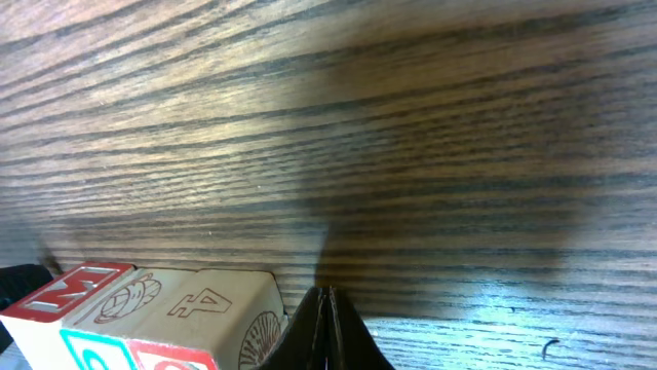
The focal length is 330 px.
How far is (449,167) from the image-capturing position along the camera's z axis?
0.071m

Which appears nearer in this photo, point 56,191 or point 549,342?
point 549,342

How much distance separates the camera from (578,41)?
0.056 m

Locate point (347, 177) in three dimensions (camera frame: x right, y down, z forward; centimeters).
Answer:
(0.5, -0.2, 8.0)

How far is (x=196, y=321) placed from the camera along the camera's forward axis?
0.088 m

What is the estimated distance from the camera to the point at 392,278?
0.285 feet

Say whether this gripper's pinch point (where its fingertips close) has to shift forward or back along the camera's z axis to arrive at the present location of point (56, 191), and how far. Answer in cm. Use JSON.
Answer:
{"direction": "forward", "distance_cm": 2.8}

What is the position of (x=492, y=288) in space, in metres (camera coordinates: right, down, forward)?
(0.039, 0.025, 0.078)

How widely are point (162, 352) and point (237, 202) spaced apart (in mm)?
42

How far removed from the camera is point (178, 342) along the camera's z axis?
8.2cm

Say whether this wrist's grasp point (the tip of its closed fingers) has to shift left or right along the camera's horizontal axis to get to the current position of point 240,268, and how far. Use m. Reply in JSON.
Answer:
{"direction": "left", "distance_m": 0.027}

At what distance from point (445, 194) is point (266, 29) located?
5.4cm

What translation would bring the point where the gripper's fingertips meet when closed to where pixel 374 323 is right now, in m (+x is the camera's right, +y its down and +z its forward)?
(0.014, 0.005, 0.000)

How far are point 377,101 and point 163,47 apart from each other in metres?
0.056

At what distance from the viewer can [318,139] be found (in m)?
0.079

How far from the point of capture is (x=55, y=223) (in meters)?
0.131

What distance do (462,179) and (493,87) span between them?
0.019 meters

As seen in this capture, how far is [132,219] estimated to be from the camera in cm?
11.4

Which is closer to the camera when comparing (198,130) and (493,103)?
(493,103)

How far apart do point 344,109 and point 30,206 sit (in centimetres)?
13.9

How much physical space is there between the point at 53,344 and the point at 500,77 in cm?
14.3

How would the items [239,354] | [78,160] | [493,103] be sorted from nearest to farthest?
[493,103]
[239,354]
[78,160]

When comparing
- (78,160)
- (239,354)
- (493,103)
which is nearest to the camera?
(493,103)

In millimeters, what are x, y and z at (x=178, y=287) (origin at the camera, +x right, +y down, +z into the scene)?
(-47, 33, 105)

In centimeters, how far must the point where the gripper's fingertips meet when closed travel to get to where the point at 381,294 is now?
1.7

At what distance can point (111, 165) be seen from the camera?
0.352 feet

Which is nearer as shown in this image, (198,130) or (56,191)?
(198,130)
